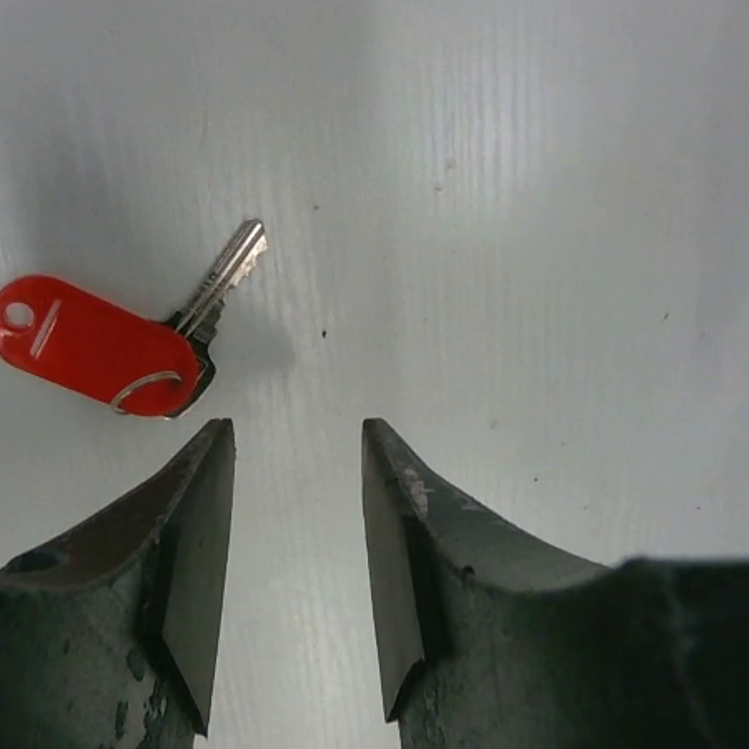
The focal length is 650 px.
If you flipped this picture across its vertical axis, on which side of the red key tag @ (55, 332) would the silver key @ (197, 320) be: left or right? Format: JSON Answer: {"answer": "left"}
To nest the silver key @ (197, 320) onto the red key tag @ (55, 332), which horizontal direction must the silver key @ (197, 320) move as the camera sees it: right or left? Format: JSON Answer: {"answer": "left"}
